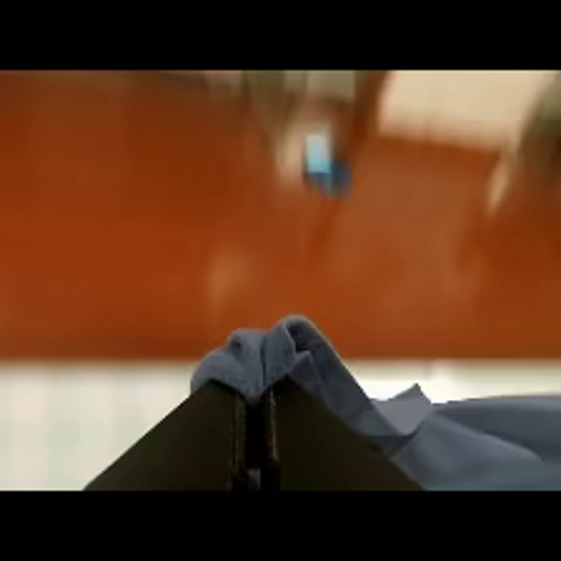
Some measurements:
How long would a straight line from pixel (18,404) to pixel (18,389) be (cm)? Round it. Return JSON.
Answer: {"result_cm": 2}
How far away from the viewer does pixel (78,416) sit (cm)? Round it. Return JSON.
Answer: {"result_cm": 61}
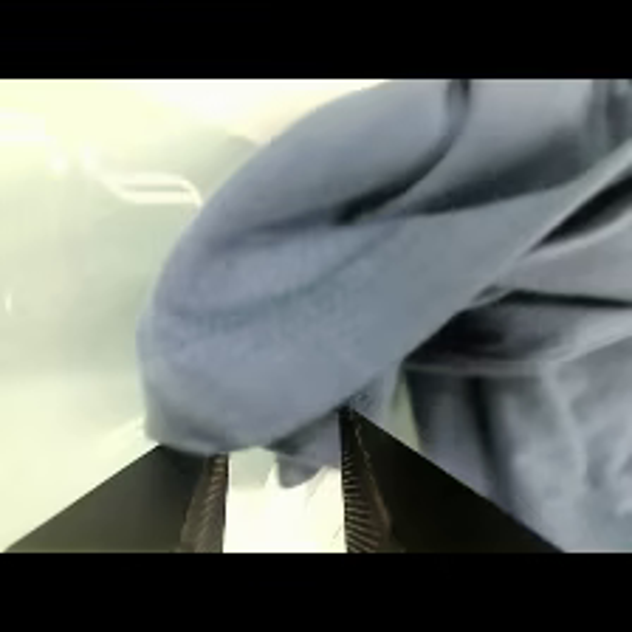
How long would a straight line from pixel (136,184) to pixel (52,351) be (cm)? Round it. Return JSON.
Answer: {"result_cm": 4}
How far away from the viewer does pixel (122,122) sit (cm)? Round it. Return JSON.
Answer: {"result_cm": 15}
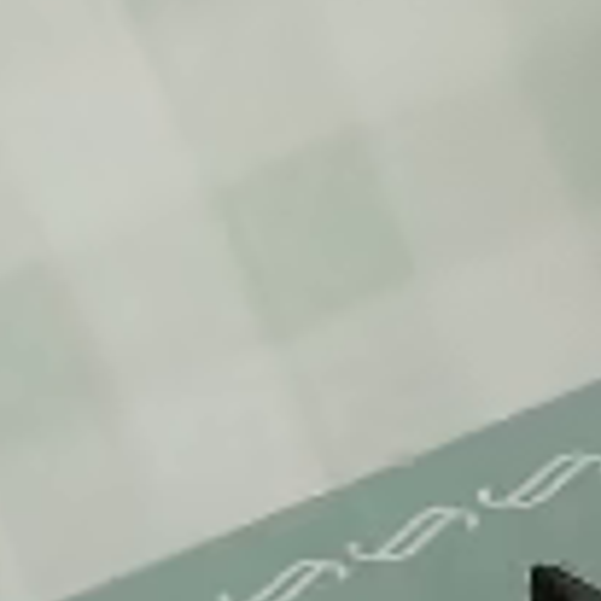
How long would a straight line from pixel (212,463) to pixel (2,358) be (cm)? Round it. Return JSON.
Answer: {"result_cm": 6}
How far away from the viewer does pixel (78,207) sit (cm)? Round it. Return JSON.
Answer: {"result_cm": 33}
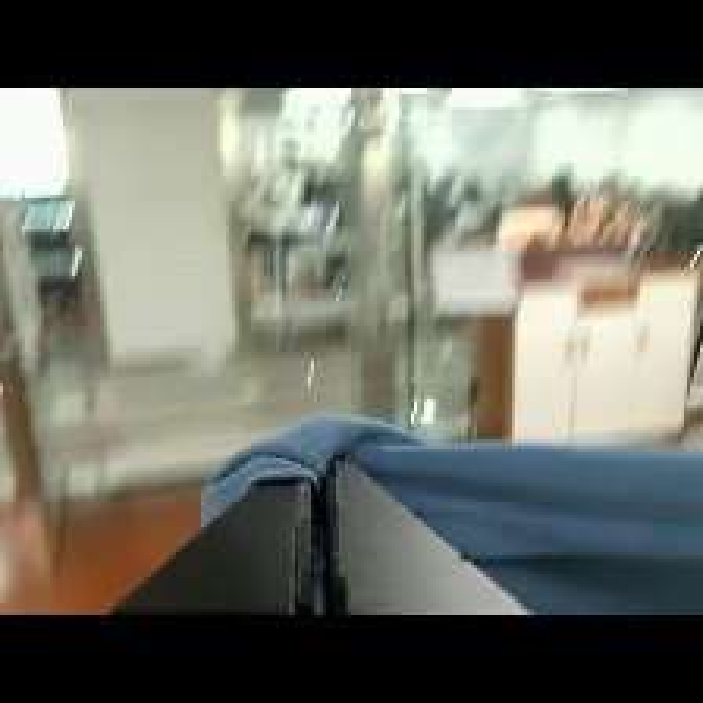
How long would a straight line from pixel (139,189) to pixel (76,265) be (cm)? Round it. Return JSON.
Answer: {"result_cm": 38}
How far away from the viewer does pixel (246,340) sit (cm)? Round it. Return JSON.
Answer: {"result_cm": 318}
